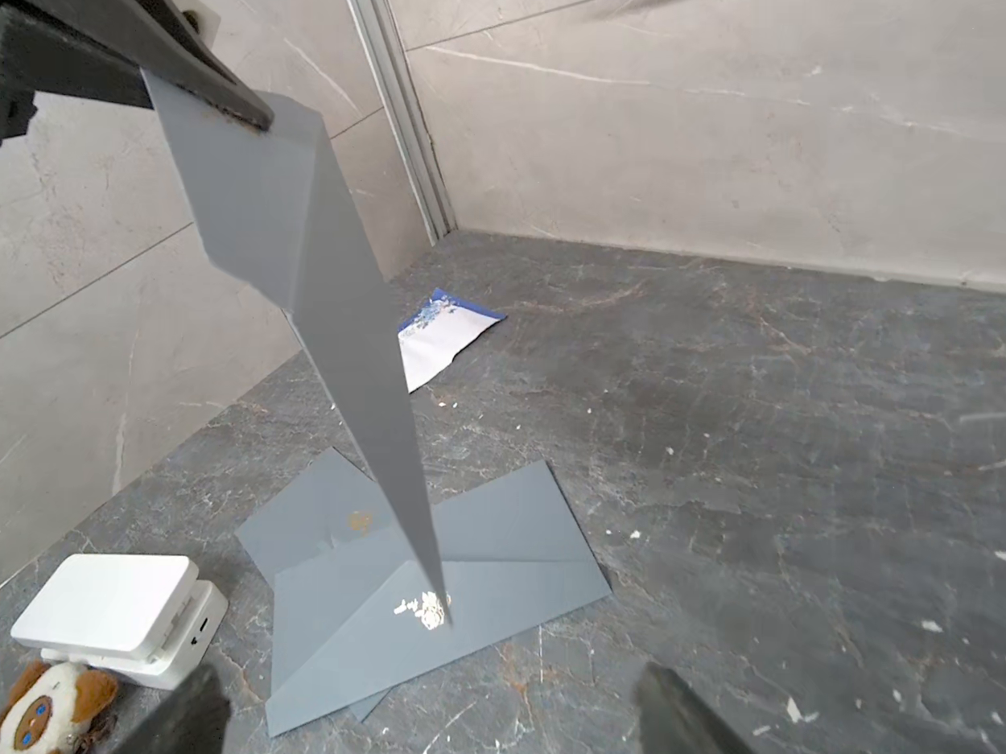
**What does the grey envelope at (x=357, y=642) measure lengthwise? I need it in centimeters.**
21.7

